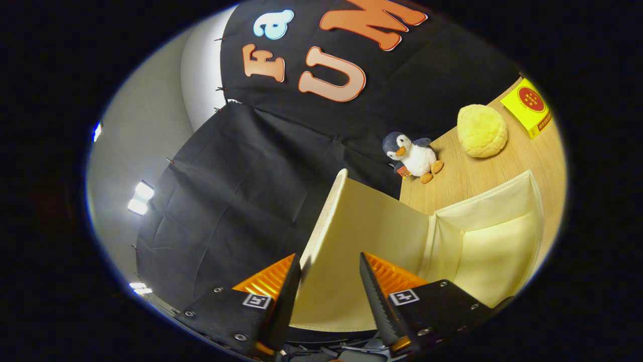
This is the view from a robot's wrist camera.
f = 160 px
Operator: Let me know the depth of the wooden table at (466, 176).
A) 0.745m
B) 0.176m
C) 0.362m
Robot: C
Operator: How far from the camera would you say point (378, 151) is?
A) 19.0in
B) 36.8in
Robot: B
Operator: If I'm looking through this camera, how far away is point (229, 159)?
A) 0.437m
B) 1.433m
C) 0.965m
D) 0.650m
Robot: C
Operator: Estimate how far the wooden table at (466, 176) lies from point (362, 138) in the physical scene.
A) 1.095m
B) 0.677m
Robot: B
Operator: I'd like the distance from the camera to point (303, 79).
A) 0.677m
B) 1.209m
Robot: A
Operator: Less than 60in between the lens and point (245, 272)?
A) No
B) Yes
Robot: B
